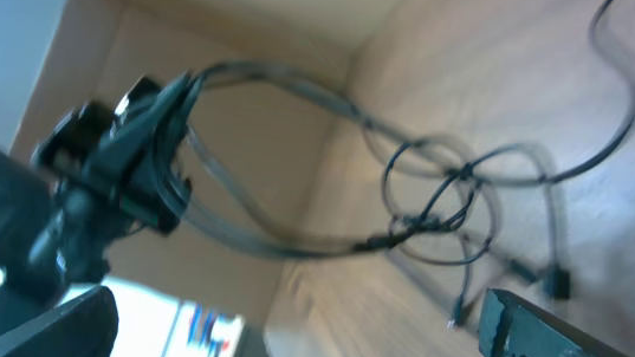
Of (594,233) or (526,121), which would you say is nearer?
(594,233)

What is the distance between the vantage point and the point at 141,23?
37.70 inches

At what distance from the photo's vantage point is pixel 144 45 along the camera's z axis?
37.76 inches

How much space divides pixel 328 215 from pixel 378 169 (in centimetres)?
21.2

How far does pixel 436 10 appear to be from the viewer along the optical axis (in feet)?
1.909

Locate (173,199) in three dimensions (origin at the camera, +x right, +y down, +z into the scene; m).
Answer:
(-0.098, 0.014, 0.256)

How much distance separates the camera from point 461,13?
1.624 feet

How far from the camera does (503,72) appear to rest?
0.372 m

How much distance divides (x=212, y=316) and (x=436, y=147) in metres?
1.936

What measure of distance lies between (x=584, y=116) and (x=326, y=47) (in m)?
0.844

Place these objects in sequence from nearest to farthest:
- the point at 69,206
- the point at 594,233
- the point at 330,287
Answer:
1. the point at 594,233
2. the point at 69,206
3. the point at 330,287

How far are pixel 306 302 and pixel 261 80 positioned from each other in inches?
22.86

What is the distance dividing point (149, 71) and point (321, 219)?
587 millimetres

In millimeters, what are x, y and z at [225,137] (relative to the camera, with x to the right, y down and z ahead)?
(-240, -106, 986)

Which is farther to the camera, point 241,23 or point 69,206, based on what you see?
point 241,23

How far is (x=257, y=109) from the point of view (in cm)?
100.4

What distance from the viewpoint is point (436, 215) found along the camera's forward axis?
15.58 inches

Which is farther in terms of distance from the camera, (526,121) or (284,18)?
(284,18)

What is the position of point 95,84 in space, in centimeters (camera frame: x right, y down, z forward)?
(-56.5, -23.9, 94.2)

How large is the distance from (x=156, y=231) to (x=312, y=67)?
842 millimetres

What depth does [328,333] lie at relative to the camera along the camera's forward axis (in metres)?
0.575

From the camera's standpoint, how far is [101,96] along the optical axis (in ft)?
3.101

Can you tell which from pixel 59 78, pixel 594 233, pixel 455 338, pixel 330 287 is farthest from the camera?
pixel 59 78
